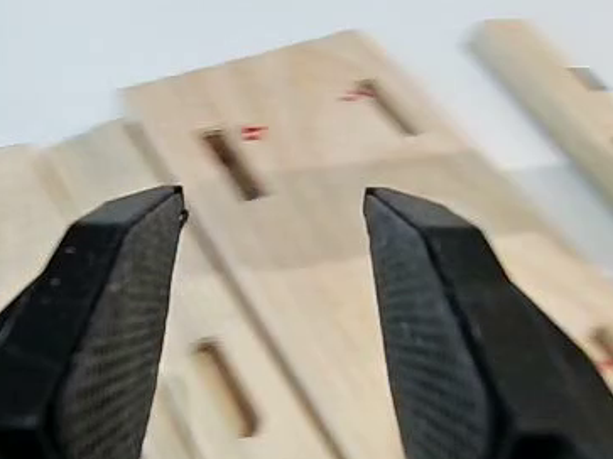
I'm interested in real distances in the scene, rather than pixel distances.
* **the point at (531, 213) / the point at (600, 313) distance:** 0.046 metres
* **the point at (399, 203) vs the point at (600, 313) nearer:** The point at (399, 203)
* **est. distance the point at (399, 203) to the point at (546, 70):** 0.252 metres
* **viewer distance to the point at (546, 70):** 0.294 metres
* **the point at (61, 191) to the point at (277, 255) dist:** 0.080 metres
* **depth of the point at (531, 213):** 0.226 metres
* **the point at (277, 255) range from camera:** 0.184 metres
